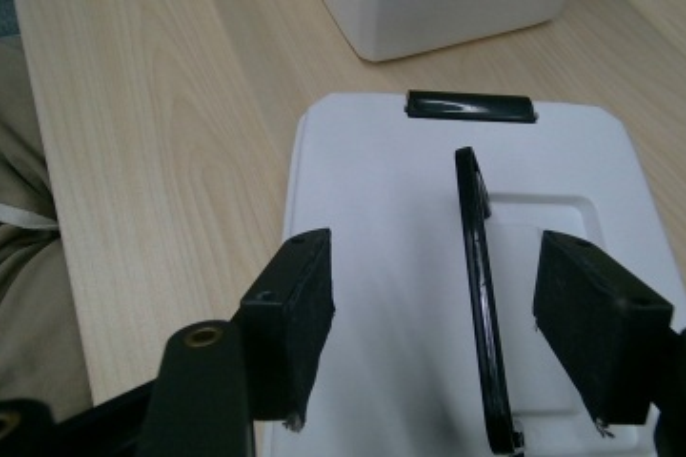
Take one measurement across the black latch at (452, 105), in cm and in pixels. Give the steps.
Physical size ~ 6.7 cm
Edges: (407, 103), (532, 110)
Apparent size = sqrt((532 - 407)**2 + (110 - 103)**2) = 125 px
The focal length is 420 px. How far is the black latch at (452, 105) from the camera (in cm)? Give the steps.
Distance from the camera = focal length * physical size / apparent size = 420 * 6.7 / 125 = 22.5 cm
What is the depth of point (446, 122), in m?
0.213
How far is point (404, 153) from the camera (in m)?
0.203
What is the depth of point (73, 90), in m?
0.234
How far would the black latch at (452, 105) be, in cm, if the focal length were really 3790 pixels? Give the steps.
Distance from the camera = focal length * physical size / apparent size = 3790 * 6.7 / 125 = 203.1 cm
